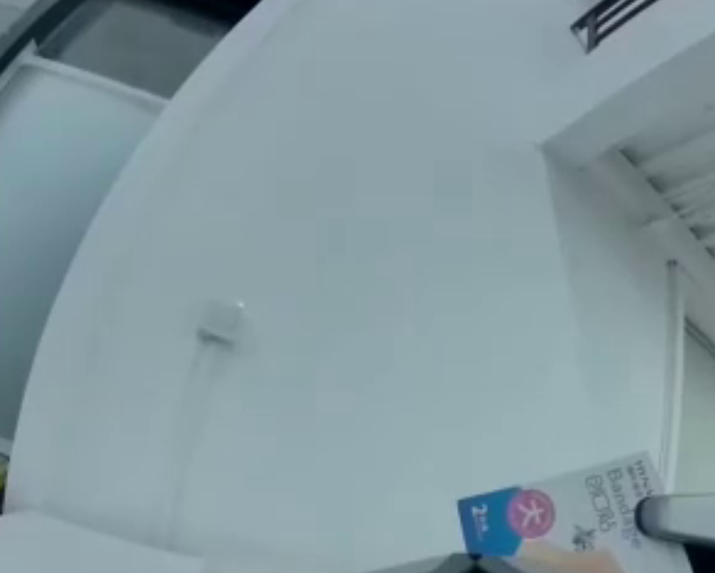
distance camera the point at (647, 162)
[a] 1543 millimeters
[b] 734 millimeters

[a] 1543 millimeters

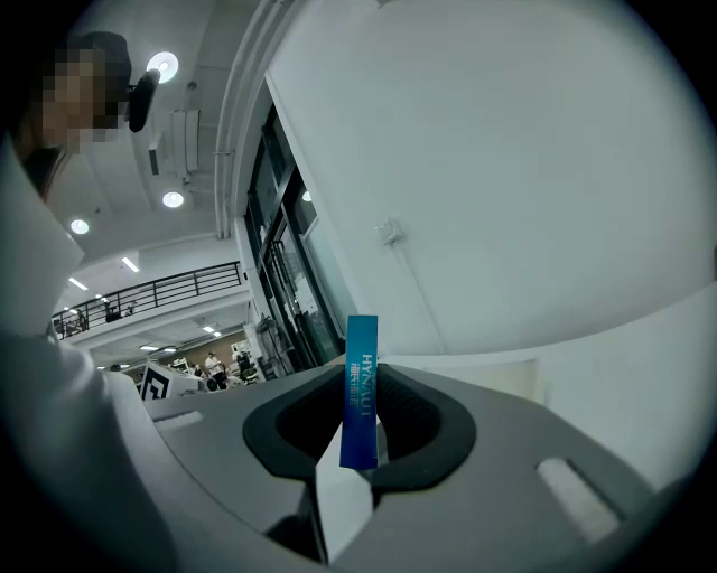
distance camera the point at (216, 340)
[a] 4837 millimeters
[b] 3452 millimeters

[a] 4837 millimeters

